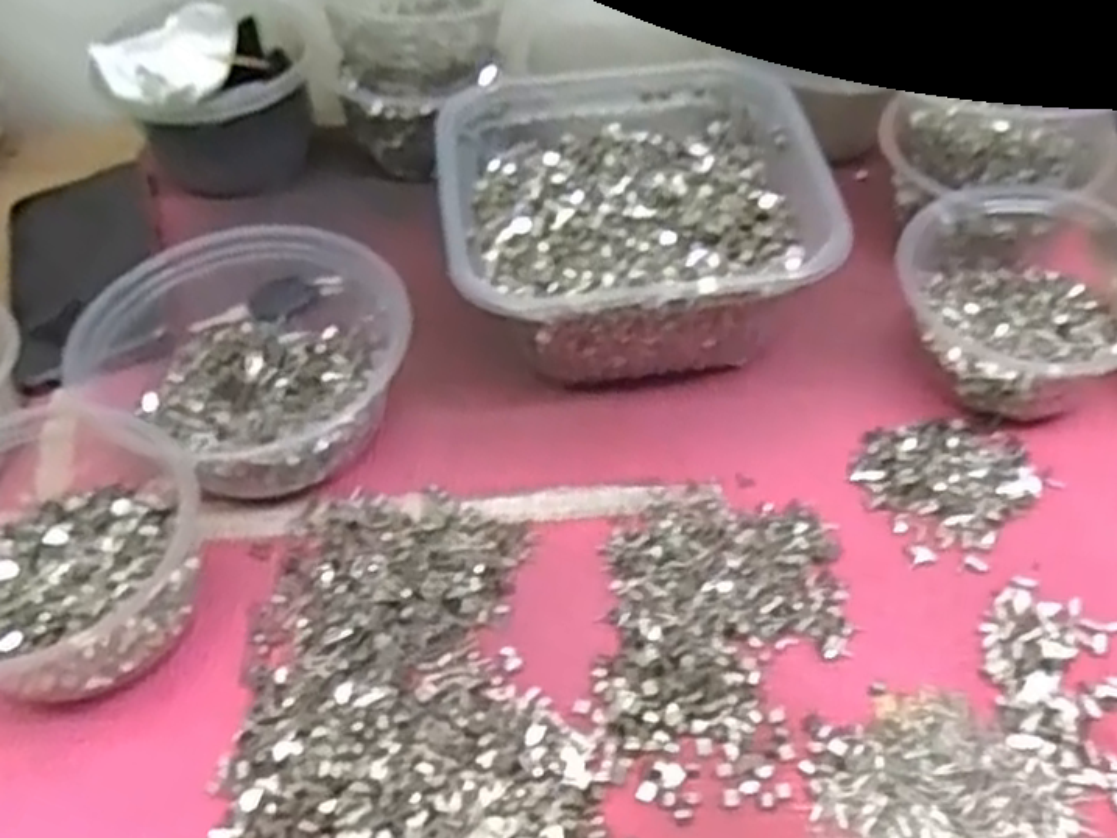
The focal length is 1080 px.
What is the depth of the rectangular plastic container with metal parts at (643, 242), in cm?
52.7
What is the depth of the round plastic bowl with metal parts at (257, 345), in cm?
48.5
